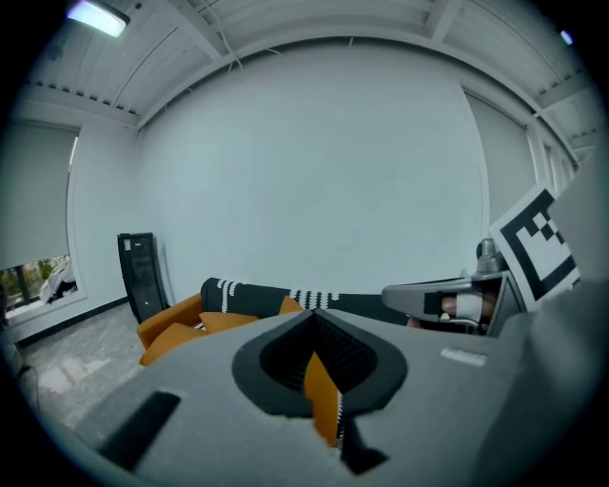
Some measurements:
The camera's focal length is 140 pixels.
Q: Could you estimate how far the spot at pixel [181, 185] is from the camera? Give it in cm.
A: 102.7 centimetres.
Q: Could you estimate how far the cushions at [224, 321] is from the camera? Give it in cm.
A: 56.2 centimetres.
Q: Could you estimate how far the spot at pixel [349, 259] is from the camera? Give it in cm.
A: 81.8 centimetres.
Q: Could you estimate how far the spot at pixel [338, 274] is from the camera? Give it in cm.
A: 84.2 centimetres.
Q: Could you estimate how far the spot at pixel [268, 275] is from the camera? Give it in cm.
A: 94.0 centimetres.
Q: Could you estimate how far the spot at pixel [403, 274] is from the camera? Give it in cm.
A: 76.0 centimetres.
